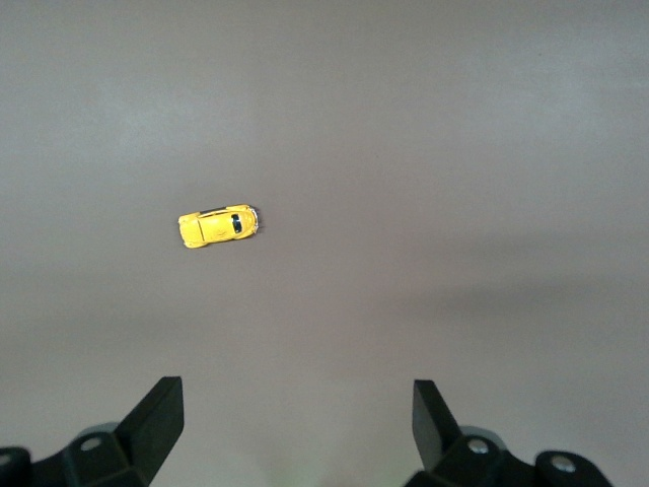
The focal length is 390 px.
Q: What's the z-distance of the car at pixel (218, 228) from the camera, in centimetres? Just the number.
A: 52
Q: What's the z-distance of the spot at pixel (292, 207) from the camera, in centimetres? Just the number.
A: 55
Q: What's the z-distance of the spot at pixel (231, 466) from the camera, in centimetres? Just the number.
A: 64
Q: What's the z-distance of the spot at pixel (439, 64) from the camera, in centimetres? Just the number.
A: 50
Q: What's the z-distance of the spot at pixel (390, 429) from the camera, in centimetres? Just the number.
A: 62
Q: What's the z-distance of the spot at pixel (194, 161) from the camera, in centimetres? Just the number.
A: 54
